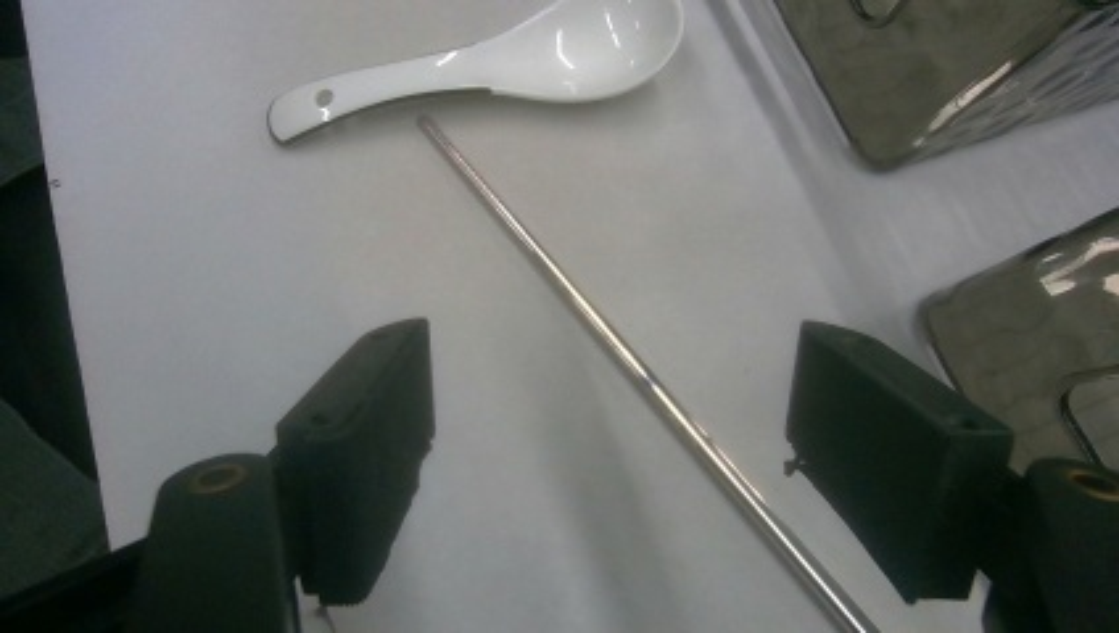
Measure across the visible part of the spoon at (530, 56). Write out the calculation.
Actual span ≈ 12.2 cm
Opposite edges: (295, 88), (683, 36)
Span in the image = √((683 − 295)² + (88 − 36)²) = 391 px
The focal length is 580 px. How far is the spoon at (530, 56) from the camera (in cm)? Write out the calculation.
Distance from the camera = focal length × actual span ÷ span in the image = 580 × 12.2 ÷ 391 = 18.1 cm
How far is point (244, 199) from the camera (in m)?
0.175
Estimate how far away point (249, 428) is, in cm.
15.7
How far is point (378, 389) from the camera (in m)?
0.077
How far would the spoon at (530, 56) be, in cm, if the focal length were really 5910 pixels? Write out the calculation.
Distance from the camera = focal length × actual span ÷ span in the image = 5910 × 12.2 ÷ 391 = 184.4 cm
